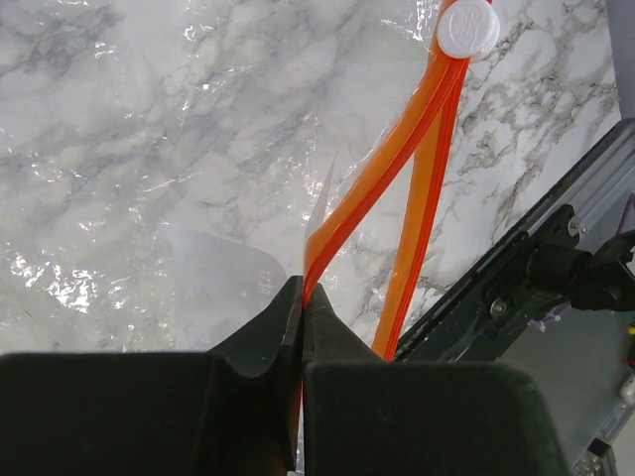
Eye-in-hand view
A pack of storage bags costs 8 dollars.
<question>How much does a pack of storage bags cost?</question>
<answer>A pack of storage bags costs 8 dollars.</answer>
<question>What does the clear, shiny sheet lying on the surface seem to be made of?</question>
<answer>It seems to be made of thin, transparent plastic.</answer>
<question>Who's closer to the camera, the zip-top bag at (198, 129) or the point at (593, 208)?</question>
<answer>zip-top bag at (198, 129)</answer>
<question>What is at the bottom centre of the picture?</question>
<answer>It is a pair of black gripper fingers.</answer>
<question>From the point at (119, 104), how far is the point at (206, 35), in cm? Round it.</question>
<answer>8</answer>
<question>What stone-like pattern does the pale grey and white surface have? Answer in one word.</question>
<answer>Marble</answer>
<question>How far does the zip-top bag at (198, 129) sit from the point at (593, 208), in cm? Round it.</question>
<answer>59</answer>
